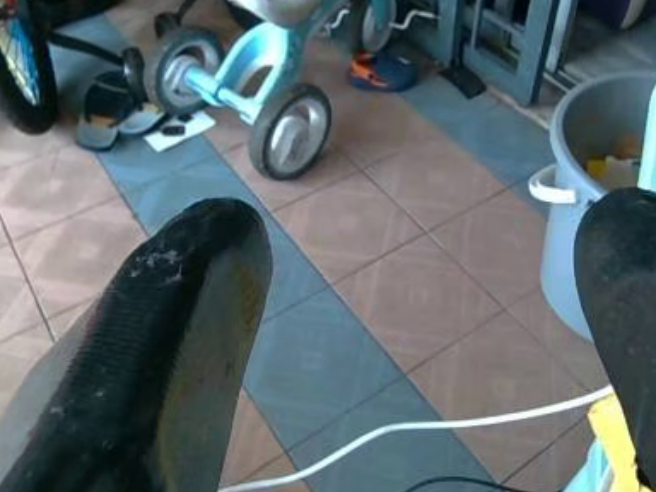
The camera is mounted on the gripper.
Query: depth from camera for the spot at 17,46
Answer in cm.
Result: 110.9 centimeters
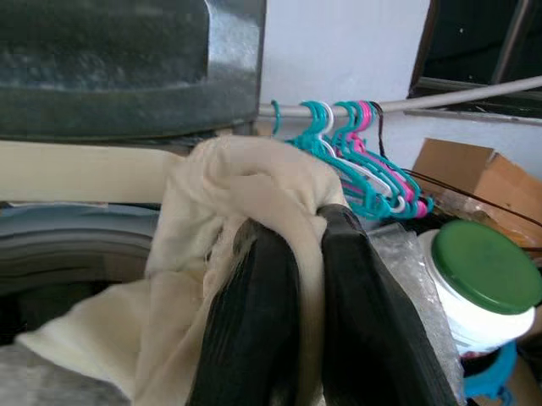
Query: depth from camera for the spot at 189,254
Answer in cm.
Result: 12.4 centimeters
